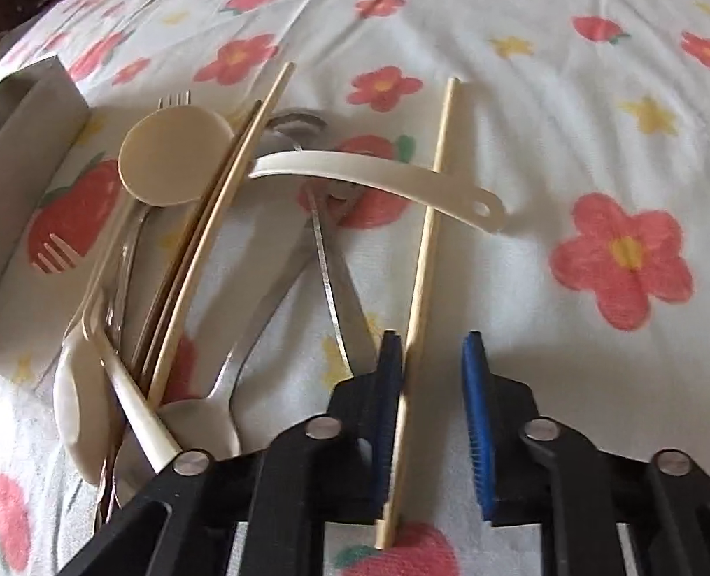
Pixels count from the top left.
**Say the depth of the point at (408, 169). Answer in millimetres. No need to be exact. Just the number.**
131

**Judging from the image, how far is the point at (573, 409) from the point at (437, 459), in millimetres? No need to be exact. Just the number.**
43

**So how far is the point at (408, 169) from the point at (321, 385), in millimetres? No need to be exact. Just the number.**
73

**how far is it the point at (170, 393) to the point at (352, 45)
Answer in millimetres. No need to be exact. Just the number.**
201

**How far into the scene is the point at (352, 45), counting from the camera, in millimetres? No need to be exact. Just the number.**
219

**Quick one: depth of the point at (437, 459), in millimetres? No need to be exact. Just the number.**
117

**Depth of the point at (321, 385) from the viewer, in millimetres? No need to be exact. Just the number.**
135

